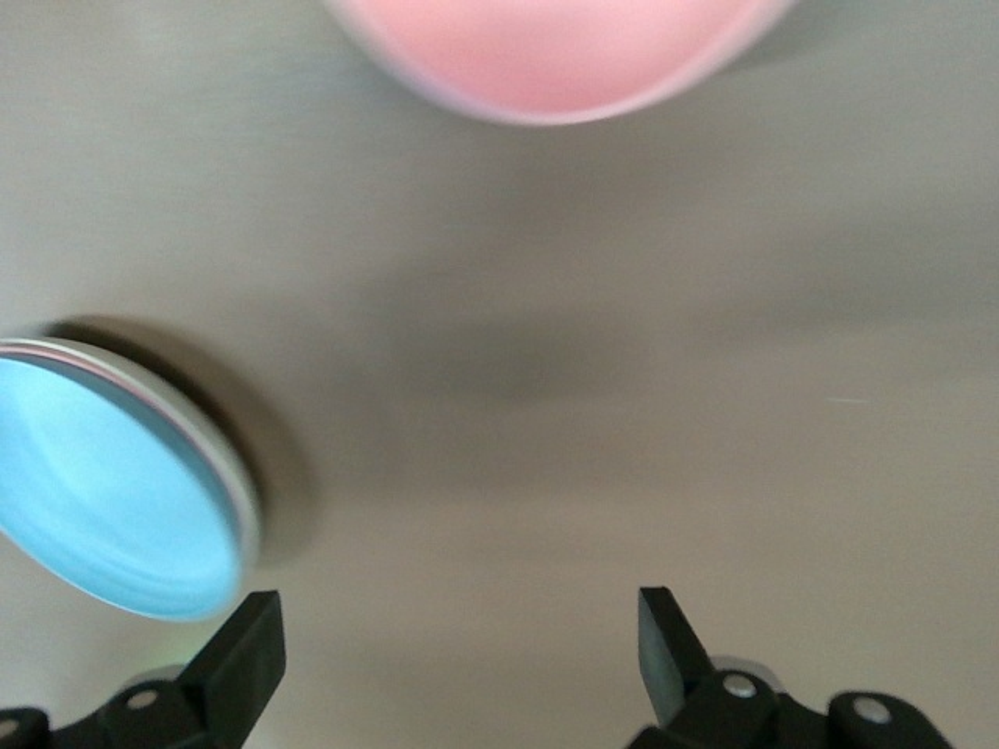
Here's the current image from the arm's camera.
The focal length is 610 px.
fingertip aim correction toward the pink plate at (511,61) (cm) = 1.4 right, 15.7 up
fingertips to the pink plate along approach axis (cm) = 4.9
